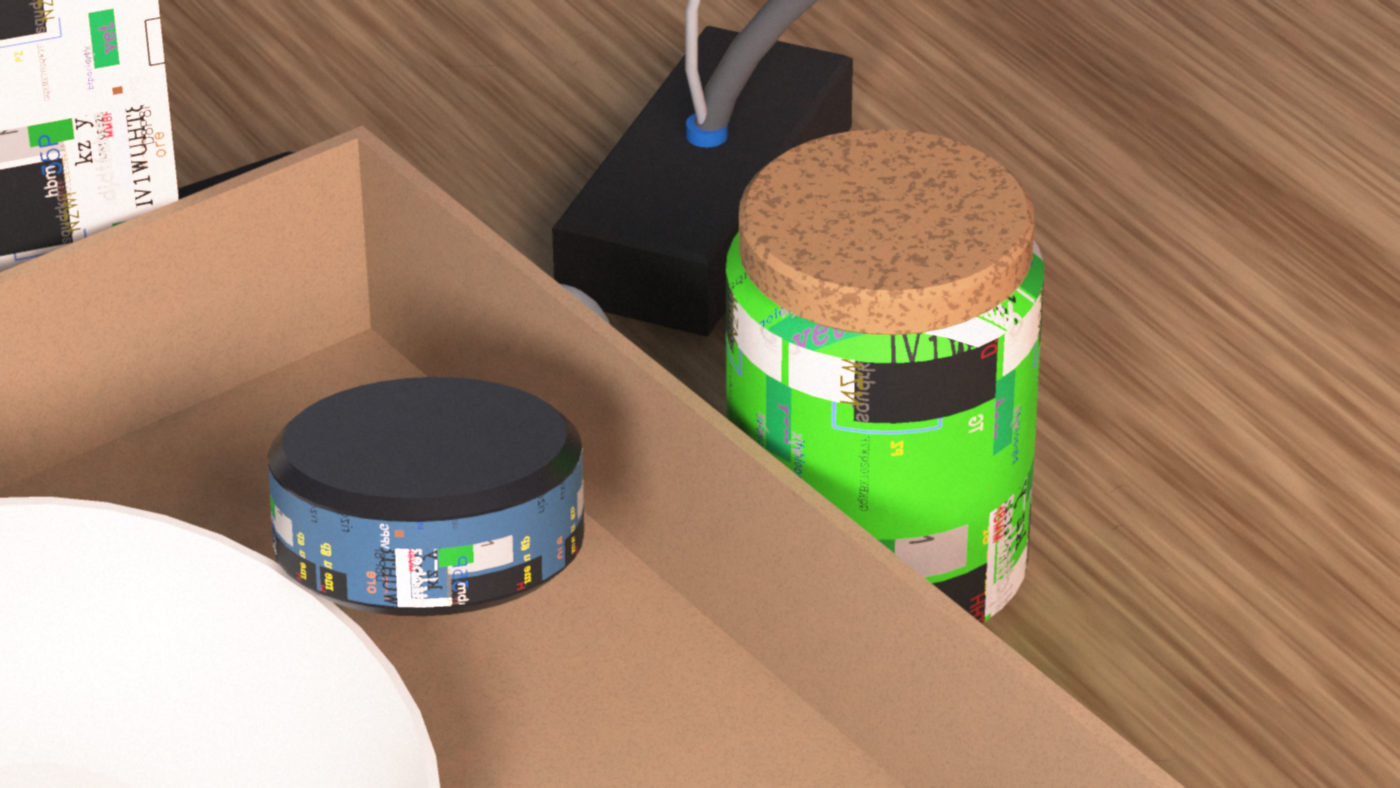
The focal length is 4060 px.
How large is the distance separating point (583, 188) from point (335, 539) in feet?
0.82

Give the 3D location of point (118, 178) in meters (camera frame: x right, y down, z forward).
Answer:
(-0.172, -0.064, 1.201)

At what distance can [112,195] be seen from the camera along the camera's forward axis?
120.4 centimetres

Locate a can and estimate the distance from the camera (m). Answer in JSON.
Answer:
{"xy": [426, 496], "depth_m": 1.064}

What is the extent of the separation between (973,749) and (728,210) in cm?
26.4

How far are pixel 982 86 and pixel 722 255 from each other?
0.536ft

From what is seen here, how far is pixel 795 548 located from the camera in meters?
1.11

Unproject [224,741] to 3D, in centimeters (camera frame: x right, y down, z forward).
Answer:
(-12.9, 9.4, 110.0)

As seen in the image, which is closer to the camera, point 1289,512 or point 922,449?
point 922,449

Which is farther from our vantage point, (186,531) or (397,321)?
(397,321)

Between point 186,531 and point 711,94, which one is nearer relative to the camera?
point 186,531

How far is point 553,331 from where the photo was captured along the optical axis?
117.7cm

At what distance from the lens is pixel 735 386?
1131 mm

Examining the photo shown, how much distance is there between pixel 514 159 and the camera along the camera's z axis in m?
1.36

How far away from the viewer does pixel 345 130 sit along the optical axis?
1.37 meters

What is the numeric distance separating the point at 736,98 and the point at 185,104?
20.5 centimetres

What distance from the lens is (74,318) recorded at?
1.20m

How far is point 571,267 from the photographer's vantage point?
128.1 cm
